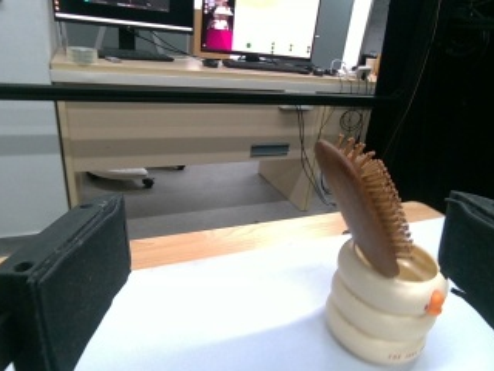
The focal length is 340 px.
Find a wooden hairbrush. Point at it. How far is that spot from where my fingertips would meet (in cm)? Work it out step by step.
Where the fingertips would meet: at (276, 207), depth ≈ 11.4 cm
Wooden hairbrush: at (357, 175), depth ≈ 24.2 cm
Ahead = object depth - fingertip depth = 24.2 - 11.4 = 12.8 cm
Right of the fingertips ≈ 6.9 cm
Down from the fingertips ≈ -1.5 cm
Distance = √(ahead² + right² + down²) = √(12.8² + 6.9² + (-1.5)²) = 14.6 cm
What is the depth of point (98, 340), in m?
0.320
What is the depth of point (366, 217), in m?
0.254
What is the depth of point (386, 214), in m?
0.259
